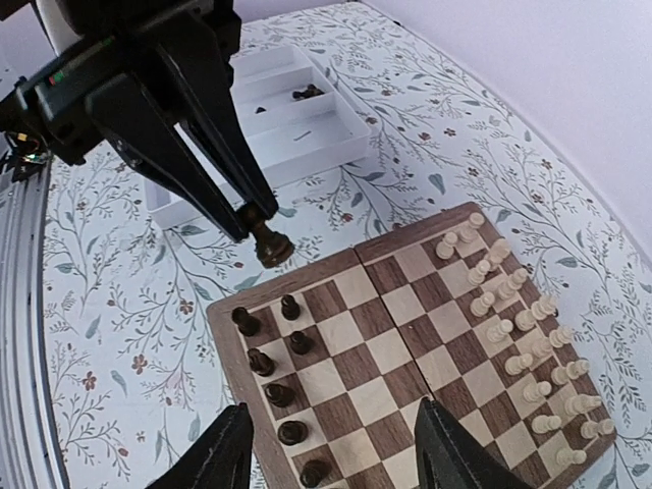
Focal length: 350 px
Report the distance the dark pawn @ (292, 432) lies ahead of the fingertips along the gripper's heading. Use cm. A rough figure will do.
The dark pawn @ (292, 432) lies ahead of the gripper tips, along the gripper axis, by 8 cm.
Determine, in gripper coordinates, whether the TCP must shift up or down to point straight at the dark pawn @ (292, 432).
To aim directly at the dark pawn @ (292, 432), the end effector must shift, in its own frame, down.
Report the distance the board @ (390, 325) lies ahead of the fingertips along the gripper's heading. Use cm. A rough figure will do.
The board @ (390, 325) lies ahead of the gripper tips, along the gripper axis, by 16 cm.
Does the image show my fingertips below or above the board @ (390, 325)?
In the image, the fingertips are below the board @ (390, 325).
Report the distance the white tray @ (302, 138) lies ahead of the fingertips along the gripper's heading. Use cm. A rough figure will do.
The white tray @ (302, 138) lies ahead of the gripper tips, along the gripper axis, by 38 cm.
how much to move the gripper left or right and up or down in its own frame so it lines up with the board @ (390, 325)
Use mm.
Aligning the claw with the board @ (390, 325) in the gripper frame takes 51 mm right and 91 mm down.
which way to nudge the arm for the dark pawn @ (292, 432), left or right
Aligning the TCP with the dark pawn @ (292, 432) requires a shift to the left.
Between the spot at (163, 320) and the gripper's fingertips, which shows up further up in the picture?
In the picture, the spot at (163, 320) appears further up.
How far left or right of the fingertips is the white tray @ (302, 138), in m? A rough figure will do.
The lateral move that lines the hand up with the white tray @ (302, 138) is 0.03 m left.
